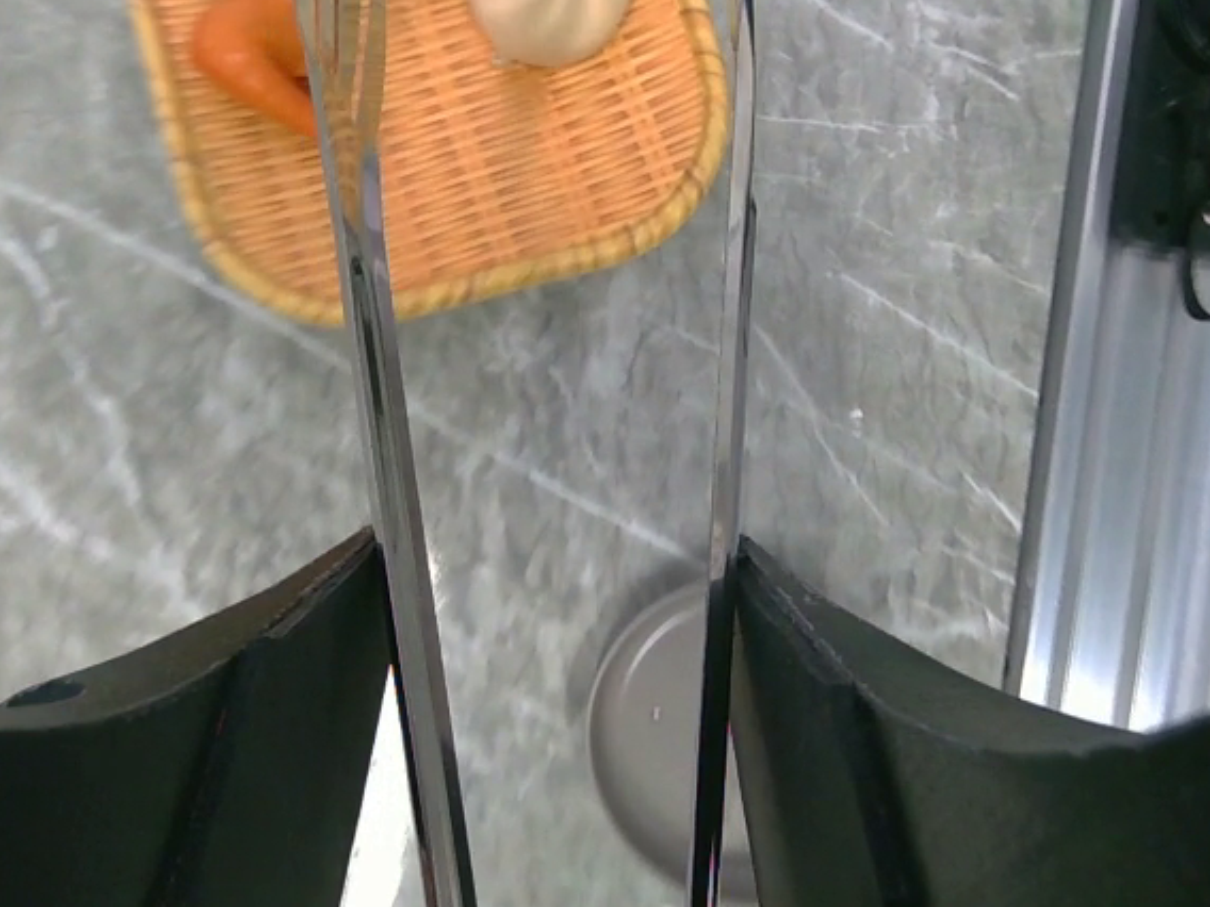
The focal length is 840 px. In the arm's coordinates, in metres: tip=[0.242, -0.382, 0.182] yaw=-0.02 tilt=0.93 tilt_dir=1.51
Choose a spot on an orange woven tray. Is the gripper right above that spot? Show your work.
Orange woven tray: pixel (620, 133)
Where the gripper would land: (555, 515)
Gap right in the image ~ 0.022 m
Gap up in the image ~ 0.141 m
Image right, in the arm's axes = (cos(yaw), sin(yaw)) = (cos(-0.02), sin(-0.02)) = (1.000, -0.020)
Image up, in the arm's axes = (-sin(yaw), cos(yaw)) = (0.020, 1.000)
Move = gap right * image right + gap up * image up = 0.022 * (1.000, -0.020) + 0.141 * (0.020, 1.000) = (0.025, 0.141) m
New position = tip + move = (0.242, -0.382) + (0.025, 0.141) = (0.267, -0.241) m
Distance to move = sqrt(0.025**2 + 0.141**2) = 0.143 m
Lined up (within 0.02 m)? 0.143 >= 0.02, so no
